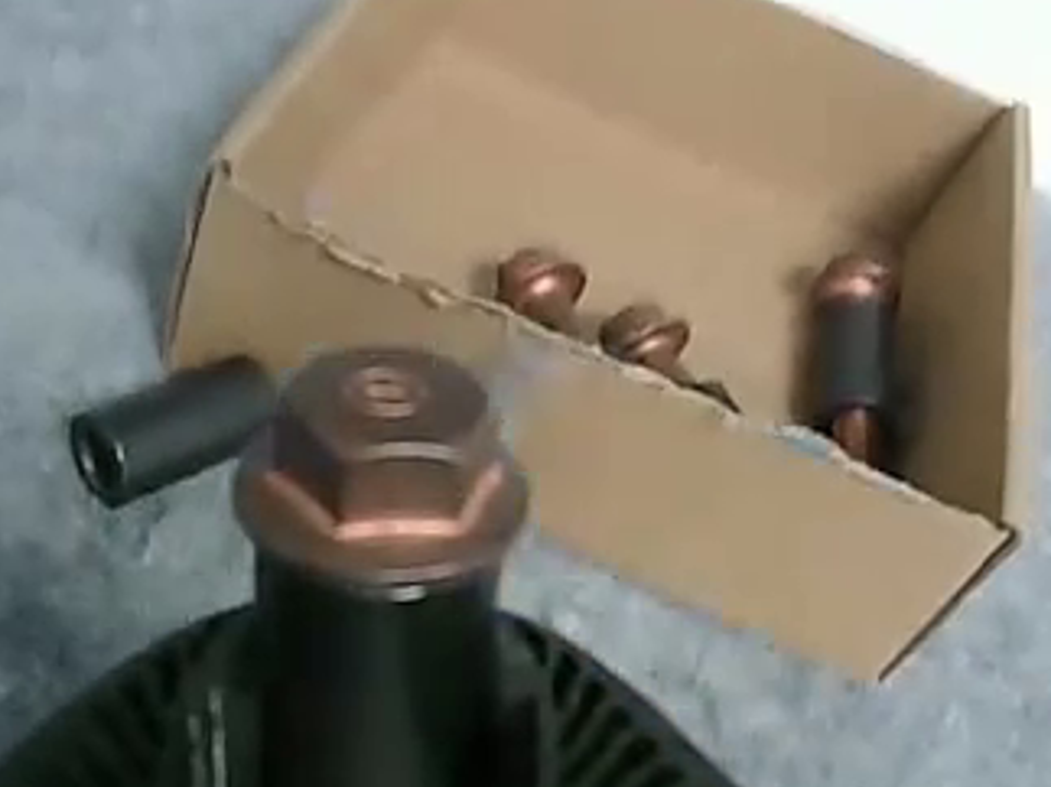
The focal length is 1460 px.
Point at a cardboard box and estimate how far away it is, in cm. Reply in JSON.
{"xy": [528, 76], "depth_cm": 38.9}
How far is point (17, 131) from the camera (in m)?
0.317
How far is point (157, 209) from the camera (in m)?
0.313
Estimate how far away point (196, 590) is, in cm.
24.9
